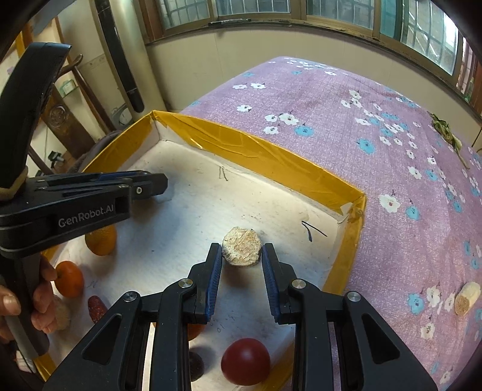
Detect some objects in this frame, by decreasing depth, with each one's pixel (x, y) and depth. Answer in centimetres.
- white yellow-edged box: [221, 178]; 16.9 cm
- beige cylindrical root piece: [240, 247]; 12.0 cm

